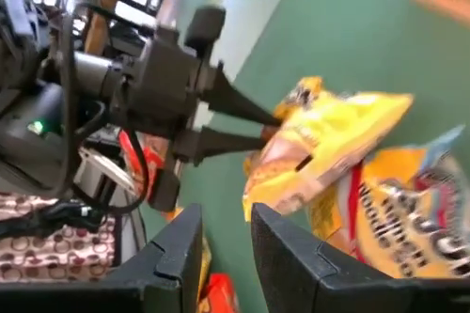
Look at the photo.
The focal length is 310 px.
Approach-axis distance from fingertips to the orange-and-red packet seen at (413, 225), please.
40 mm along the approach axis.
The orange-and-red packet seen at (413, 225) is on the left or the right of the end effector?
right
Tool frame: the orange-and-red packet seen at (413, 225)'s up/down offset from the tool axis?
I'd say 25 mm down.
